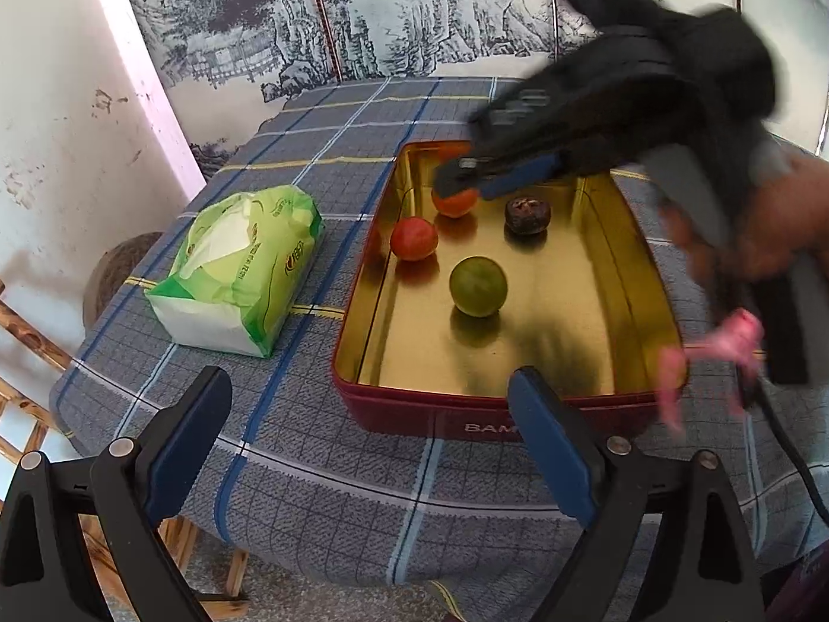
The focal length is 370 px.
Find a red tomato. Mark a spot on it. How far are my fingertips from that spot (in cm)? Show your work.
Where the fingertips would meet: at (370, 363), depth: about 13.1 cm
Red tomato: at (413, 241), depth: about 25.5 cm
Forward = object depth - fingertip depth = 25.5 - 13.1 = 12.4 cm
Right of the fingertips: about 3.0 cm
Down from the fingertips: about -5.4 cm
Total distance = sqrt(forward^2 + right^2 + down^2) = sqrt(12.4^2 + 3.0^2 + (-5.4)^2) = 13.9 cm
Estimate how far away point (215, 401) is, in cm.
9.5
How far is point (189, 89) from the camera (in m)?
0.796
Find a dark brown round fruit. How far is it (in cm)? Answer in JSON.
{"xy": [526, 216], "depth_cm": 26.0}
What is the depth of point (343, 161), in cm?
41.8
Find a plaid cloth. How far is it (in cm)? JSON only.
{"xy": [334, 501], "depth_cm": 15.9}
